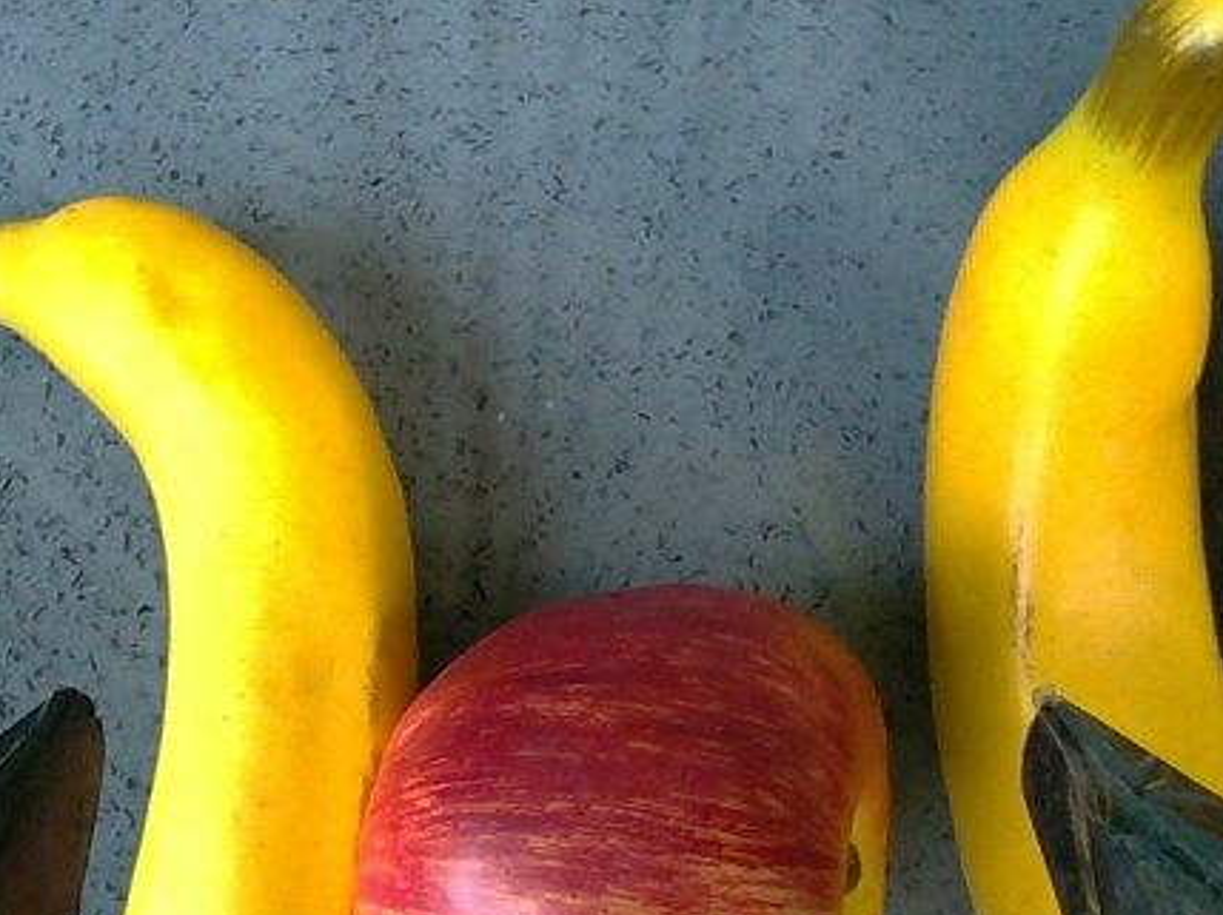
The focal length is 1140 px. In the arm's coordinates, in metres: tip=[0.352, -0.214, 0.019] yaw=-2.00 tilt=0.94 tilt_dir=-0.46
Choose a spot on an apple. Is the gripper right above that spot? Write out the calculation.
Apple: pixel (622, 887)
Spot straight below the gripper: (511, 785)
Offset right in the image ≈ 0.012 m
Offset up in the image ≈ -0.011 m
Image right, in the arm's axes = (cos(yaw), sin(yaw)) = (cos(-2.00), sin(-2.00)) = (-0.416, -0.909)
Image up, in the arm's axes = (-sin(yaw), cos(yaw)) = (0.909, -0.416)
Move = offset right × image right + offset up × image up = 0.012 × (-0.416, -0.909) + (-0.011) × (0.909, -0.416) = (-0.015, -0.006) m
Target = tip + move = (0.352, -0.214) + (-0.015, -0.006) = (0.337, -0.220) m
Length of the move = √((-0.015)² + (-0.006)²) = 0.016 m
Lined up (within 0.02 m)? 0.016 < 0.02, so yes
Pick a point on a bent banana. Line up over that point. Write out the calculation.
Bent banana: pixel (266, 651)
Spot straight below the gripper: (511, 785)
Offset right in the image ≈ -0.031 m
Offset up in the image ≈ 0.023 m
Image right, in the arm's axes = (cos(yaw), sin(yaw)) = (cos(-2.00), sin(-2.00)) = (-0.416, -0.909)
Image up, in the arm's axes = (-sin(yaw), cos(yaw)) = (0.909, -0.416)
Move = offset right × image right + offset up × image up = -0.031 × (-0.416, -0.909) + 0.023 × (0.909, -0.416) = (0.034, 0.019) m
Target = tip + move = (0.352, -0.214) + (0.034, 0.019) = (0.386, -0.195) m
Length of the move = √(0.034² + 0.019²) = 0.039 m
Lined up before moving (within 0.02 m)? 0.039 ≥ 0.02, so no
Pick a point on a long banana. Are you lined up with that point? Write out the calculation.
Long banana: pixel (1079, 448)
Spot straight below the gripper: (511, 785)
Offset right in the image ≈ 0.086 m
Offset up in the image ≈ 0.053 m
Image right, in the arm's axes = (cos(yaw), sin(yaw)) = (cos(-2.00), sin(-2.00)) = (-0.416, -0.909)
Image up, in the arm's axes = (-sin(yaw), cos(yaw)) = (0.909, -0.416)
Move = offset right × image right + offset up × image up = 0.086 × (-0.416, -0.909) + 0.053 × (0.909, -0.416) = (0.012, -0.100) m
Target = tip + move = (0.352, -0.214) + (0.012, -0.100) = (0.364, -0.314) m
Length of the move = √(0.012² + (-0.100)²) = 0.101 m
Lined up (within 0.02 m)? 0.101 ≥ 0.02, so no
